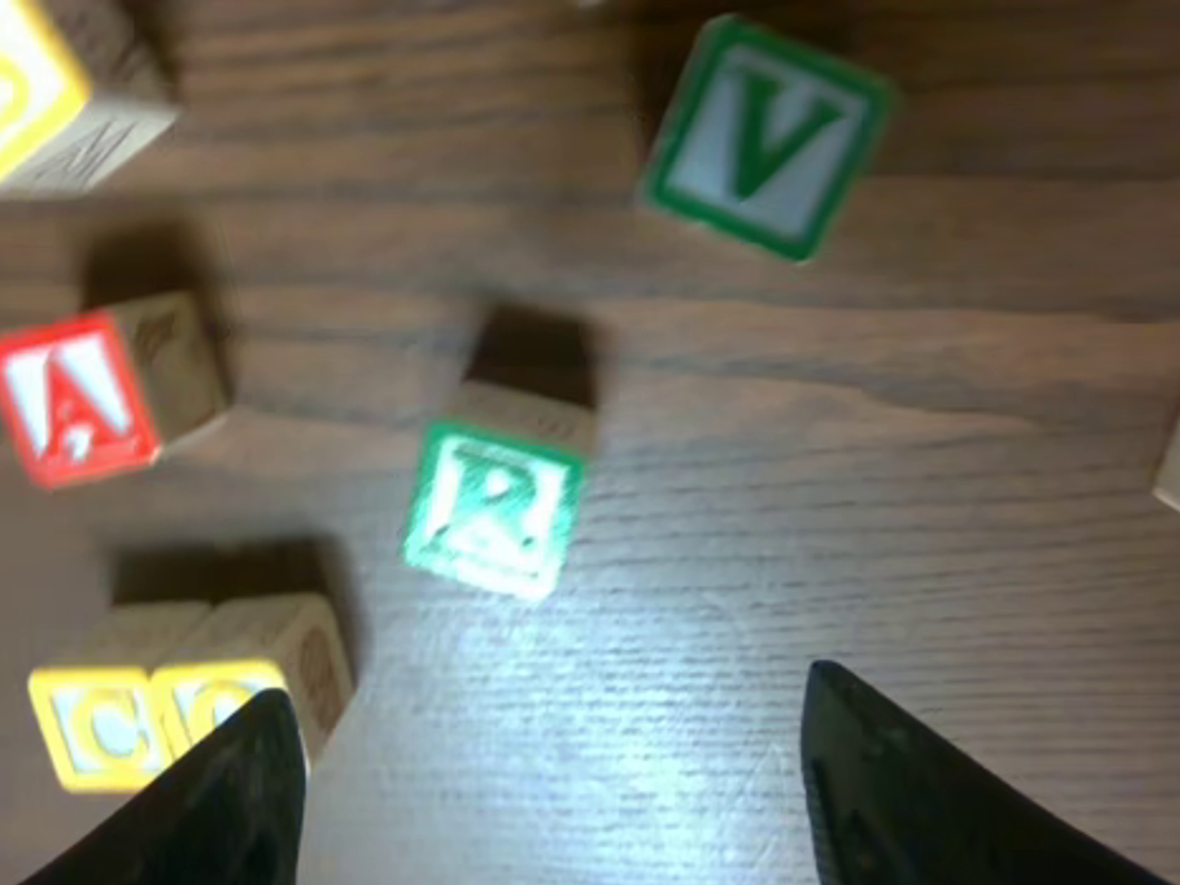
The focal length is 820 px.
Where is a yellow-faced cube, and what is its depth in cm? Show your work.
Pixel: (97, 709)
Opposite edges: (117, 610), (117, 790)
Span in pixels = 790 - 610 = 180 px
Real span ≈ 4.1 cm
Distance = focal length · real span / span in pixels = 820 · 4.1 / 180 = 18.7 cm
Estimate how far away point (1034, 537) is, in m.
0.17
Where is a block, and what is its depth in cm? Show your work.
Pixel: (776, 115)
Opposite edges: (673, 103), (852, 179)
Span in pixels = √((852 - 673)² + (179 - 103)²) = 194 px
Real span ≈ 3.0 cm
Distance = focal length · real span / span in pixels = 820 · 3.0 / 194 = 12.7 cm
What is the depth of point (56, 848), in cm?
23.2
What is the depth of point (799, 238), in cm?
13.0
